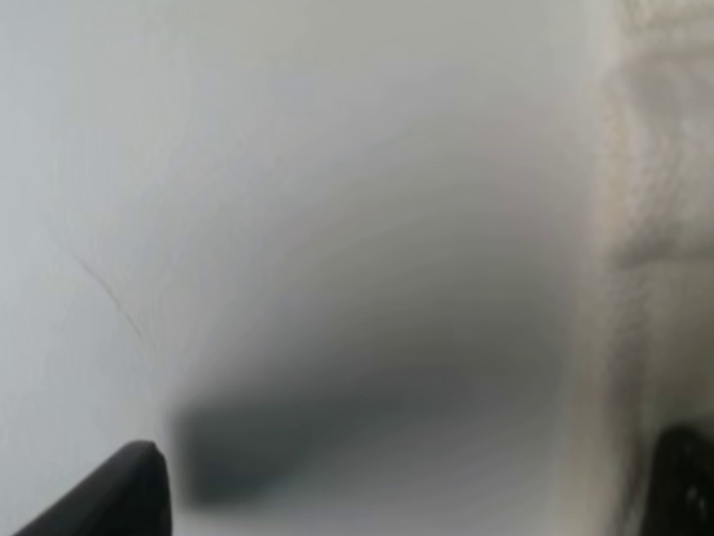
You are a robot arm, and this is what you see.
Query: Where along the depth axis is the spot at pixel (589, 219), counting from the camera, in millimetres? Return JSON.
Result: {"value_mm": 101}
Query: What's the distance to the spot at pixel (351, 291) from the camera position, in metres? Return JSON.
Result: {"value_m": 0.104}
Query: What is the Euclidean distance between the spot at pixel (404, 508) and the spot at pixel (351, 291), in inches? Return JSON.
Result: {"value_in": 1.5}
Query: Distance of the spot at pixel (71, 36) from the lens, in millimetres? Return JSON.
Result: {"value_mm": 96}
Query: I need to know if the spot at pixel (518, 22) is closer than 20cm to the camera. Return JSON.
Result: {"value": true}
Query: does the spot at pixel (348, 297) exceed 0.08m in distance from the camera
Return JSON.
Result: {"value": true}
